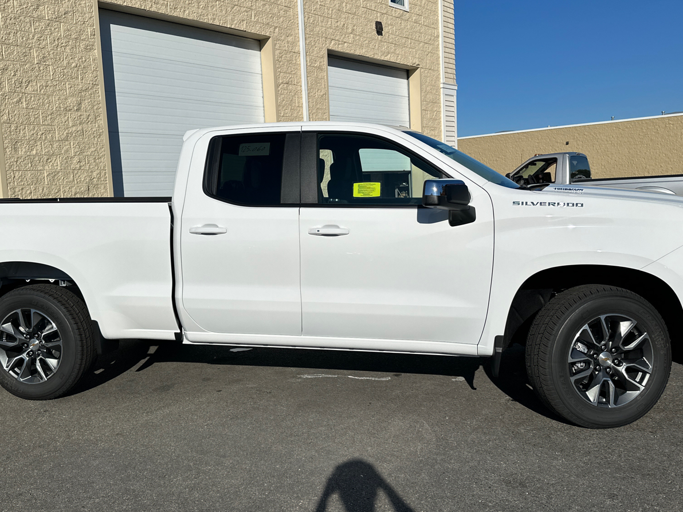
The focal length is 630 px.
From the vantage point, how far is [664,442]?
12.6ft

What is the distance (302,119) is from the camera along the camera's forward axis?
12822mm

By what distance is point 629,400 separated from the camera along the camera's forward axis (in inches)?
157

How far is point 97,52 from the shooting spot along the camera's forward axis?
947 cm

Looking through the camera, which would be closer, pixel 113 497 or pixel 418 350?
pixel 113 497

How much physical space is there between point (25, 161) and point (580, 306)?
7839 mm

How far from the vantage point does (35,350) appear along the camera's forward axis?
4.69 meters

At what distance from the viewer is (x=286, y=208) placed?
432 cm

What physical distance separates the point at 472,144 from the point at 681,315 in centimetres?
4007

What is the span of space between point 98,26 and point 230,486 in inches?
331

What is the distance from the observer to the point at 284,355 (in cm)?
595

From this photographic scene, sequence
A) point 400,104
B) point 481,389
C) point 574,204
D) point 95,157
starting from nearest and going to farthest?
point 574,204
point 481,389
point 95,157
point 400,104

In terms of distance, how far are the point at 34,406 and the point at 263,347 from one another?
182 cm

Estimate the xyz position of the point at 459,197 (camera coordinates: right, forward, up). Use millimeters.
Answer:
(712, 3822, 357)

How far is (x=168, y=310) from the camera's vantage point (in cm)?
448

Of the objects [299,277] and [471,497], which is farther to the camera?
[299,277]

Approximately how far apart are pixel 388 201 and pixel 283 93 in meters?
8.96

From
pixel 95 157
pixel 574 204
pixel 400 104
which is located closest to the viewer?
pixel 574 204

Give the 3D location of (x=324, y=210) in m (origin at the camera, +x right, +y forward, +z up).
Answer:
(-0.12, 4.24, 0.31)

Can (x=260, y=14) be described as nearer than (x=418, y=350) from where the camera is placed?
No

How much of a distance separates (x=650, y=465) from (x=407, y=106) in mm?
13513

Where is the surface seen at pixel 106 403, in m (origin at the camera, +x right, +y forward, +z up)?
(-1.78, 4.68, -1.12)

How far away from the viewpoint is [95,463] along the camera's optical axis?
3.65 meters
